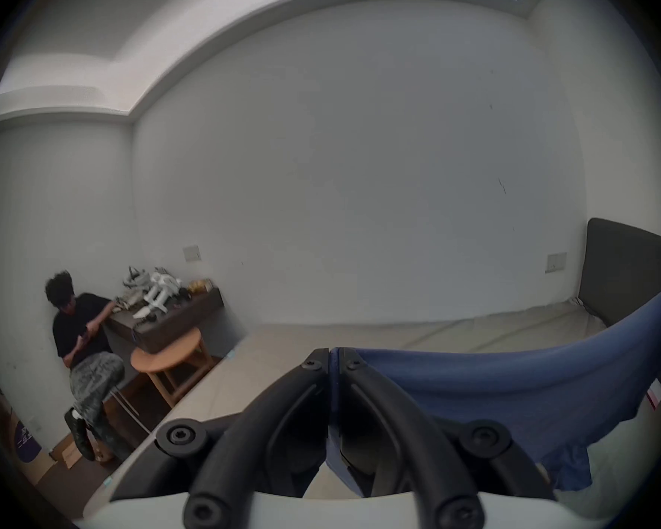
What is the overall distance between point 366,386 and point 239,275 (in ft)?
4.176

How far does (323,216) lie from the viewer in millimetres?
950

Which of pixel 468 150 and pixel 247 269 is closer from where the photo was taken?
pixel 468 150

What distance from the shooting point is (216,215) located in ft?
3.749

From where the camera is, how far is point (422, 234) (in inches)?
33.12

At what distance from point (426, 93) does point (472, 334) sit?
107.0 cm

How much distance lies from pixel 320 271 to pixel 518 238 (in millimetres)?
973

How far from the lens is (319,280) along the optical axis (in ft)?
3.462

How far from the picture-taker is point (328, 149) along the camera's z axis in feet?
2.789

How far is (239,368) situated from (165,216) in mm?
1348

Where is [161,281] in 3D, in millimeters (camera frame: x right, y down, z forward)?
(-1060, 116, 1048)

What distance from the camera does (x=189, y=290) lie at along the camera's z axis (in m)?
1.077

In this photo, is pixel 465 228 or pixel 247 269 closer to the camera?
pixel 465 228

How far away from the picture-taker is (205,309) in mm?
1073

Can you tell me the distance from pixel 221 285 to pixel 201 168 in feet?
2.551

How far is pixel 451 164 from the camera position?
71.7 centimetres

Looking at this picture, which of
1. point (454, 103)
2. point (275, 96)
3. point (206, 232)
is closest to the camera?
point (454, 103)

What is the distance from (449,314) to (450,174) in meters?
0.642

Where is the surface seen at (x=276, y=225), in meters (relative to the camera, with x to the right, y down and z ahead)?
(-0.277, -0.195, 1.038)

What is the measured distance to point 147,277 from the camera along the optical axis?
1.158 m

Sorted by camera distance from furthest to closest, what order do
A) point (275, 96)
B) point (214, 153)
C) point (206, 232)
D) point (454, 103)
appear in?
point (206, 232) → point (214, 153) → point (275, 96) → point (454, 103)

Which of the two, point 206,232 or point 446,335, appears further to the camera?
point 206,232

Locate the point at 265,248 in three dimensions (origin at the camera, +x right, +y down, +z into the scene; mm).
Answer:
(-345, -87, 1096)
